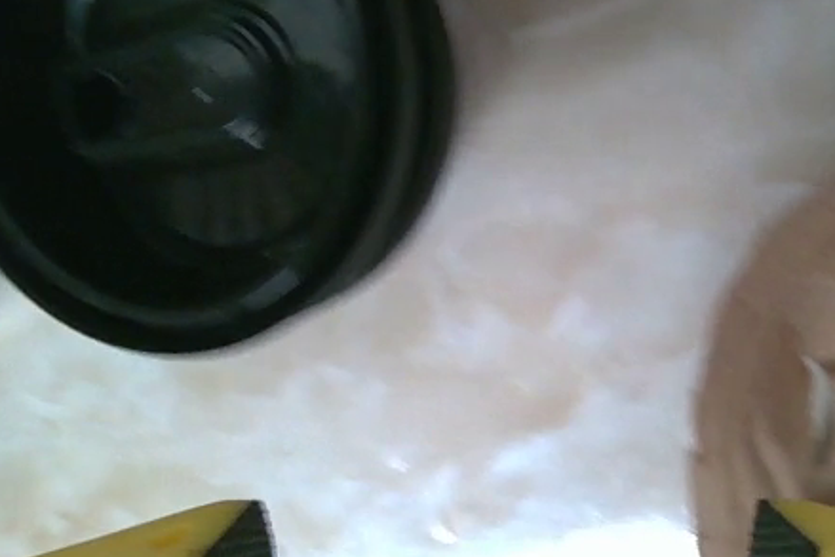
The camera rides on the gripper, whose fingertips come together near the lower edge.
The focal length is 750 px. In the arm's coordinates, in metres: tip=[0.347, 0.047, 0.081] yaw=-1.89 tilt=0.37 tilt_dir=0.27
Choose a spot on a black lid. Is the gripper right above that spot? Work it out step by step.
Black lid: at (185, 76)
Where the gripper would land: (579, 369)
Offset right in the image ~ -0.068 m
Offset up in the image ~ 0.061 m
Image right, in the arm's axes = (cos(yaw), sin(yaw)) = (cos(-1.89), sin(-1.89)) = (-0.314, -0.949)
Image up, in the arm's axes = (-sin(yaw), cos(yaw)) = (0.949, -0.314)
Move = offset right * image right + offset up * image up = -0.068 * (-0.314, -0.949) + 0.061 * (0.949, -0.314) = (0.079, 0.045) m
Target = tip + move = (0.347, 0.047) + (0.079, 0.045) = (0.426, 0.092) m
Length of the move = sqrt(0.079**2 + 0.045**2) = 0.091 m
Lined up (within 0.02 m)? 0.091 >= 0.02, so no
